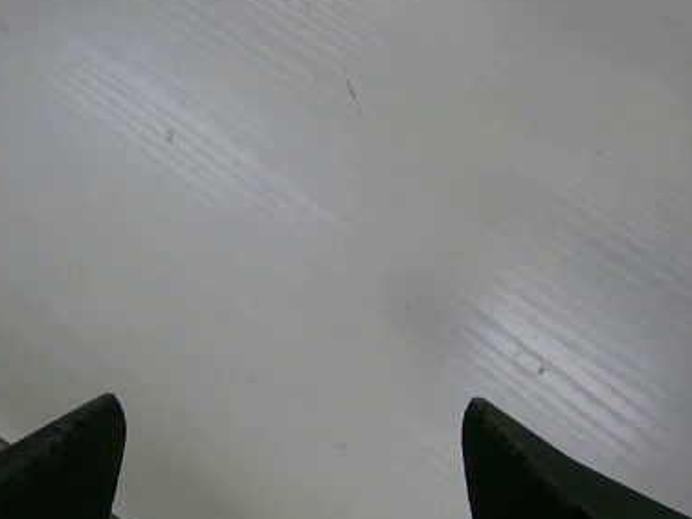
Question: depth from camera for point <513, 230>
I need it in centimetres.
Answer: The camera is 24.4 cm from point <513, 230>.

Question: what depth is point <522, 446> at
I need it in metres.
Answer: 0.111 m.

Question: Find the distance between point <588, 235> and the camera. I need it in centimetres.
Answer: About 23.8 cm from the camera.

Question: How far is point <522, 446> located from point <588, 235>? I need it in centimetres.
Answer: Looks like 14.2 cm.

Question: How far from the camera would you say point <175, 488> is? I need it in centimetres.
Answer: 33.3 cm or so.

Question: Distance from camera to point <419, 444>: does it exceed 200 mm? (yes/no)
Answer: yes

